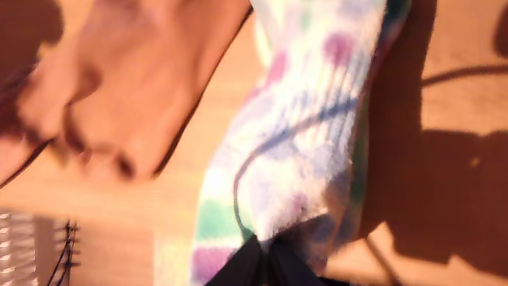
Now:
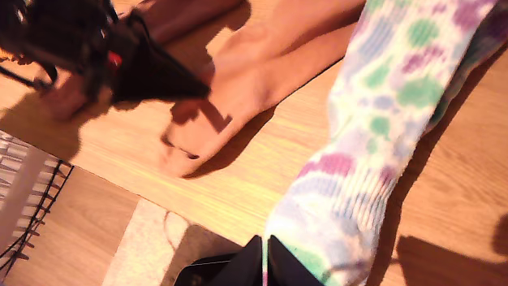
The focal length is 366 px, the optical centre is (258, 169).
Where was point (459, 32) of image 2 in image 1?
out of view
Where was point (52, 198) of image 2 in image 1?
hidden
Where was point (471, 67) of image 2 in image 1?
out of view
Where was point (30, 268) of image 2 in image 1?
[85, 272]
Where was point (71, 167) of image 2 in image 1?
hidden
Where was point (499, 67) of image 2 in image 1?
out of view
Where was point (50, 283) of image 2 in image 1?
[108, 279]
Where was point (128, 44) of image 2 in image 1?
moved
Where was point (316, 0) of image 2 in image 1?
out of view
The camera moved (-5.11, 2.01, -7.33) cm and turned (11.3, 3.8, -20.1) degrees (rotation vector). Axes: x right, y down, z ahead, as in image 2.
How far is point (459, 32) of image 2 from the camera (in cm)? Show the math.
In image 1: out of view, so can't triangulate
Depth ≈ 21.8 cm
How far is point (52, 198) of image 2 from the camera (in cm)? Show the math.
In image 1: hidden, so can't triangulate
Depth ≈ 135.2 cm
